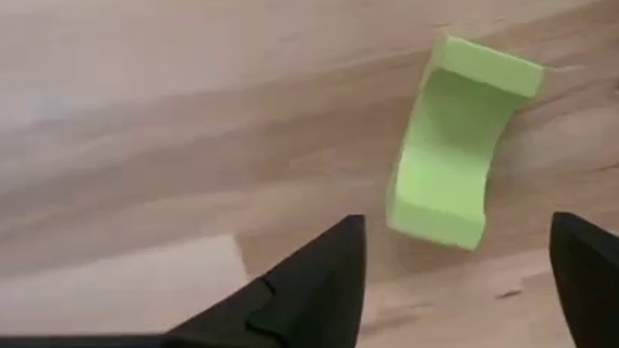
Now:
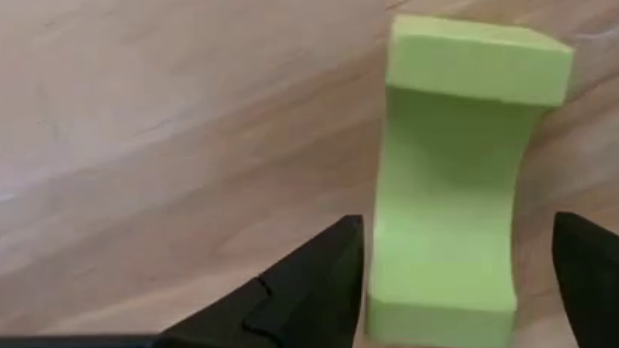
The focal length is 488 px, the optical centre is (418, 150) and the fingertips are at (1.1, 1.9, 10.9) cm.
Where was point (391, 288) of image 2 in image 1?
[408, 193]
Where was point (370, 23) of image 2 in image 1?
[419, 35]
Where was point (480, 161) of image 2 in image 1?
[476, 130]
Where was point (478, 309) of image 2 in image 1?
[461, 217]
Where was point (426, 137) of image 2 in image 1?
[448, 108]
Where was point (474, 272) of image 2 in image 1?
[460, 195]
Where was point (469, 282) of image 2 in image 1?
[457, 200]
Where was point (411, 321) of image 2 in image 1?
[417, 218]
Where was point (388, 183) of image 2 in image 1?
[417, 130]
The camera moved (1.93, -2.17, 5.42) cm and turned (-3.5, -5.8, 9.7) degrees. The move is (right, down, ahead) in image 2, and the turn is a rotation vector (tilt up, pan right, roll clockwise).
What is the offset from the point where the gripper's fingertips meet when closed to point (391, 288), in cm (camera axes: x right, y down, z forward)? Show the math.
In image 1: (408, 193)
Lens distortion: small
Corrected for the turn = (408, 193) rotated by (3.5, 5.8, -9.7) degrees = (462, 160)
Shift in y = 160 − 288 = -128 px
Pixels from centre = 160 − 150 = 10 px
Depth = (focal length × move down − pixels from centre × move ahead) / shift = (488 × (-2.17) − 10 × 5.42) / (-128) = (-1058.96 − 54.2) / (-128) = -1113.16 / (-128) = 8.7 cm
Right of the camera = (x − centre x) × depth / focal length = (391 − 418) × 8.7 / 488 = -0.5 cm
Down from the camera = (y − centre y) × depth / focal length = (288 − 150) × 8.7 / 488 = 2.5 cm
Offset = (right, down, depth) − fingertips = (-0.5, 2.5, 8.7) − (1.1, 1.9, 10.9) = (-1.6, 0.6, -2.2) cm
Would closing now pinch that exact spot? yes
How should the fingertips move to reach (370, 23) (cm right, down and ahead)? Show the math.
In image 1: (419, 35)
Lens distortion: small
Corrected for the turn = (419, 35) rotated by (3.5, 5.8, -9.7) degrees = (446, 0)
Shift in x = 446 − 370 = 76 px
Pixels from centre = 446 − 418 = 28 px
Depth = (focal length × move right − pixels from centre × move ahead) / shift = (488 × 1.93 − 28 × 5.42) / 76 = (941.84 − 151.76) / 76 = 790.08 / 76 = 10.4 cm
Right of the camera = (x − centre x) × depth / focal length = (370 − 418) × 10.4 / 488 = -1.0 cm
Down from the camera = (y − centre y) × depth / focal length = (23 − 150) × 10.4 / 488 = -2.7 cm
Offset = (right, down, depth) − fingertips = (-1.0, -2.7, 10.4) − (1.1, 1.9, 10.9) = (-2.1, -4.6, -0.5) cm
Would closing now pinch that exact spot? no
